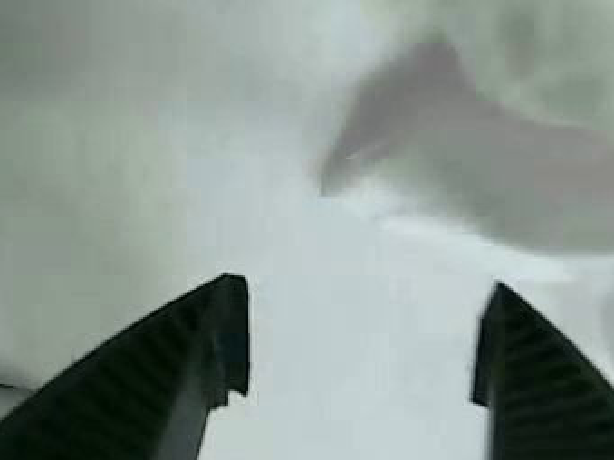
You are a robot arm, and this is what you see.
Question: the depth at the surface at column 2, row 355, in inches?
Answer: Approx. 8.4 inches

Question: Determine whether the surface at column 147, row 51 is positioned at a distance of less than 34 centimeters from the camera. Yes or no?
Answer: Yes

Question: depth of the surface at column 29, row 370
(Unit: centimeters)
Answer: Approx. 21.5 centimeters

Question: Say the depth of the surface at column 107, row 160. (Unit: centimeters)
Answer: Approx. 16.9 centimeters

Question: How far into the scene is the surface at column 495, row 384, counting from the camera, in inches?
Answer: Approx. 4.2 inches

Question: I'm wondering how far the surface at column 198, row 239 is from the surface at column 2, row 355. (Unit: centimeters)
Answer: Approx. 7.1 centimeters

